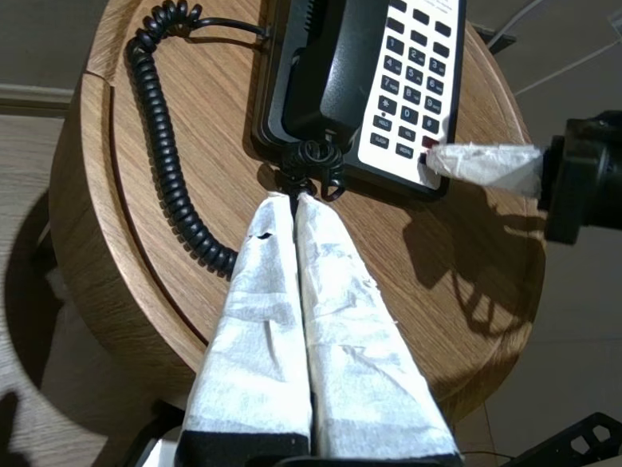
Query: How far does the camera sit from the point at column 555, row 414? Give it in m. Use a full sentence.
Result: Relative to the camera, the point at column 555, row 414 sits at a depth of 1.135 m.
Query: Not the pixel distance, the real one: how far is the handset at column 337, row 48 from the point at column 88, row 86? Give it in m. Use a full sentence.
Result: Between the handset at column 337, row 48 and the point at column 88, row 86, the distance is 0.145 m.
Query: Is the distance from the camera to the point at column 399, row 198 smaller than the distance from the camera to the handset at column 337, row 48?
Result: No
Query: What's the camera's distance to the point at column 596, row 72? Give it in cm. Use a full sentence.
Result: From the lens, the point at column 596, row 72 is about 101.8 cm away.
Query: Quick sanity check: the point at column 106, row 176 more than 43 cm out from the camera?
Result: No
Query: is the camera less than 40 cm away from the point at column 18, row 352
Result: No
